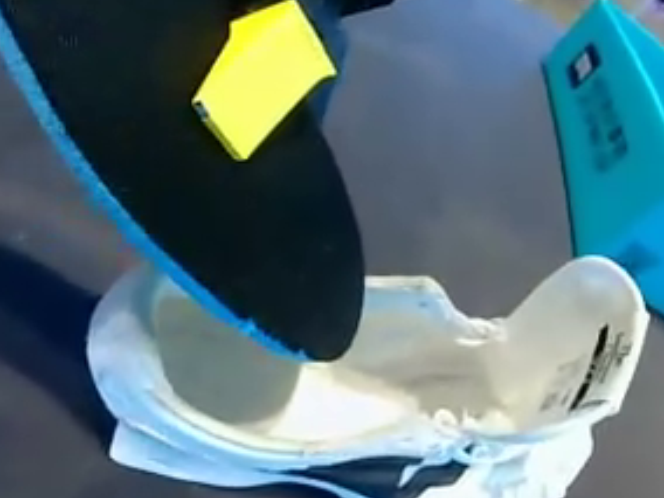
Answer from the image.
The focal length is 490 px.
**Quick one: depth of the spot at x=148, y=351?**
6 in

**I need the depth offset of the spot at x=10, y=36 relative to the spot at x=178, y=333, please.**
-4 in

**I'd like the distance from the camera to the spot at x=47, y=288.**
10 in

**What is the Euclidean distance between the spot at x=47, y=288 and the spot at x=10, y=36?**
9 in

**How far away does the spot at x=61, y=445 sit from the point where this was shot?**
8 in

